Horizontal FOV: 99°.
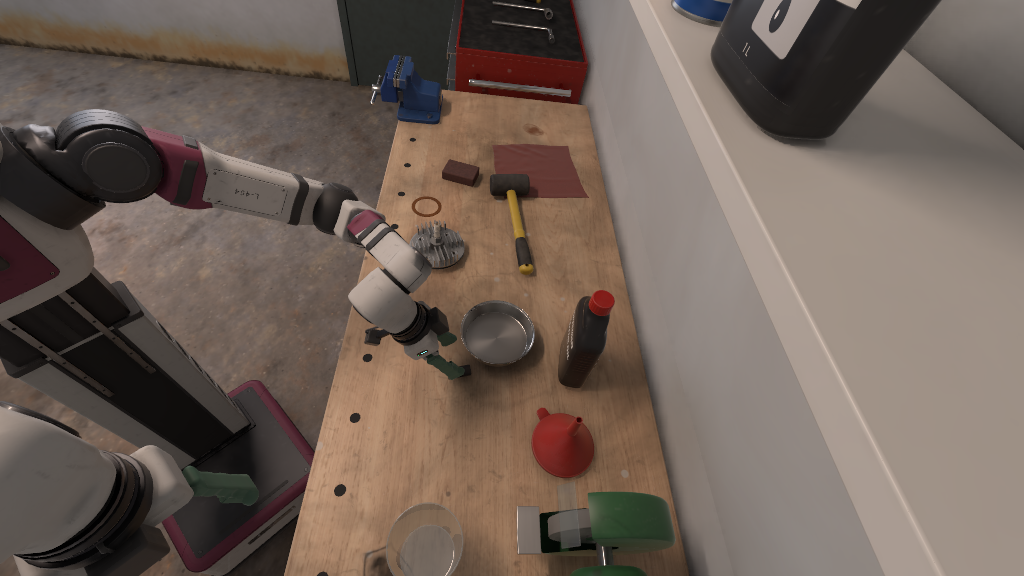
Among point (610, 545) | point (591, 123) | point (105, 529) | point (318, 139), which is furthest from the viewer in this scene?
point (318, 139)

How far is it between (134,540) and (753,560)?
0.648 metres

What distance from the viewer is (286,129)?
2.633m

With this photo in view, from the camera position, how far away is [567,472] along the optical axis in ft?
2.480

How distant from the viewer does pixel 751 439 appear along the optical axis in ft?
1.903

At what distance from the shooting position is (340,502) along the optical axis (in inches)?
27.47

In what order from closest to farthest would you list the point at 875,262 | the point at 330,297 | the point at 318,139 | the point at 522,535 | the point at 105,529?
the point at 875,262 < the point at 105,529 < the point at 522,535 < the point at 330,297 < the point at 318,139

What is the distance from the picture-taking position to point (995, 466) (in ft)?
0.512

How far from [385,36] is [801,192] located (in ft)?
10.176

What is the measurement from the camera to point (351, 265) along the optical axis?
6.823 feet

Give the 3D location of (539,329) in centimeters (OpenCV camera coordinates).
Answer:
(5.9, 8.9, 94.3)

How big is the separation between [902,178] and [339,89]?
129.73 inches

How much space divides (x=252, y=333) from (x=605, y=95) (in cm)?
163.2

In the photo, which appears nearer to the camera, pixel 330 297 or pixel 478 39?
pixel 478 39

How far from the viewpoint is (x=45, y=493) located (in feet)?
0.739

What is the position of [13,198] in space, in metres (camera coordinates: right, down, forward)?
(-0.544, -0.098, 0.478)

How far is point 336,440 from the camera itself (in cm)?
75.4

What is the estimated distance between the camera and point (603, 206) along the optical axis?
1214 mm

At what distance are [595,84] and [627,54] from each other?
302 millimetres

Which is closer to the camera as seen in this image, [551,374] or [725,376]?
[725,376]

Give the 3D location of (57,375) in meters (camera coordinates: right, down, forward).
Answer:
(-0.850, 0.164, 0.819)

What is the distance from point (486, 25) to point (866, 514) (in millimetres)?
1832

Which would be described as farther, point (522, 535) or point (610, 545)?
point (522, 535)
